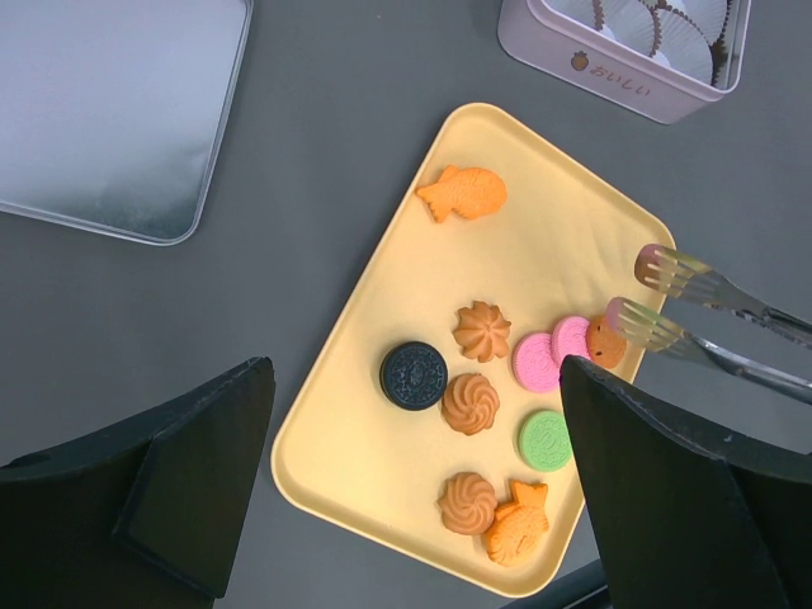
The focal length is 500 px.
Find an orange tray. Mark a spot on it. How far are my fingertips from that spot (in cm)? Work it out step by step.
Where the fingertips would meet: at (415, 369), depth ≈ 14.9 cm
Orange tray: at (533, 190), depth ≈ 37.6 cm
Forward = object depth - fingertip depth = 37.6 - 14.9 = 22.7 cm
Right of the fingertips ≈ 9.1 cm
Down from the fingertips ≈ -10.6 cm
Total distance = √(forward² + right² + down²) = √(22.7² + 9.1² + (-10.6)²) = 26.7 cm
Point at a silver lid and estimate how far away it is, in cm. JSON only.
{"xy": [116, 114], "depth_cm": 29.6}
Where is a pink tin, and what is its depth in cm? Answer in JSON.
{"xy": [609, 86], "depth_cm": 38.7}
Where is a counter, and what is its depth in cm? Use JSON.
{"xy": [357, 152], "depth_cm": 34.0}
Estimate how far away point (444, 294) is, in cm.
35.0
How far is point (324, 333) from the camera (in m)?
0.324
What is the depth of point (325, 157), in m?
0.333
